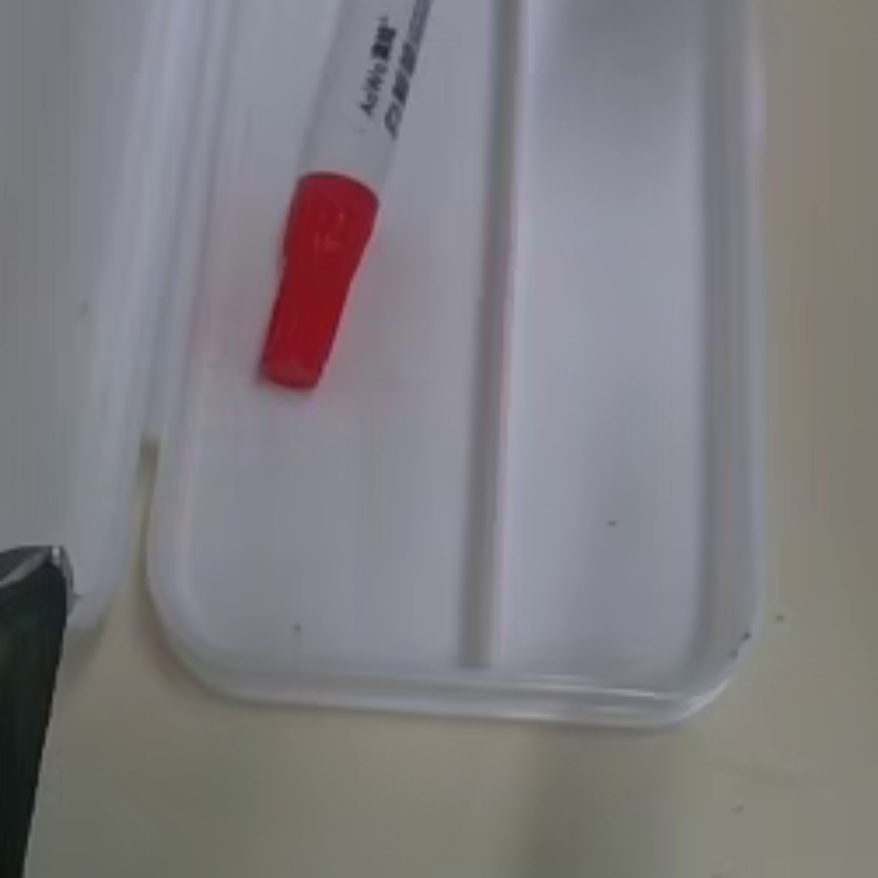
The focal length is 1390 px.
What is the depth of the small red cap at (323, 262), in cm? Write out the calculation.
Actual span ~ 3.3 cm
Endpoints: (299, 385), (341, 176)
Apparent span = sqrt((341 - 299)**2 + (385 - 176)**2) = 213 px
Depth = focal length * actual span / apparent span = 1390 * 3.3 / 213 = 21.5 cm
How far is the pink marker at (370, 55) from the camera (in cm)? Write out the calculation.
Actual span ~ 1.4 cm
Endpoints: (332, 45), (417, 67)
Apparent span = sqrt((417 - 332)**2 + (67 - 45)**2) = 88 px
Depth = focal length * actual span / apparent span = 1390 * 1.4 / 88 = 22.1 cm
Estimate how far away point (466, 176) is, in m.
0.219
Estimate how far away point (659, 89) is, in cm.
22.5
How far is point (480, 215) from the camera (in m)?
0.217
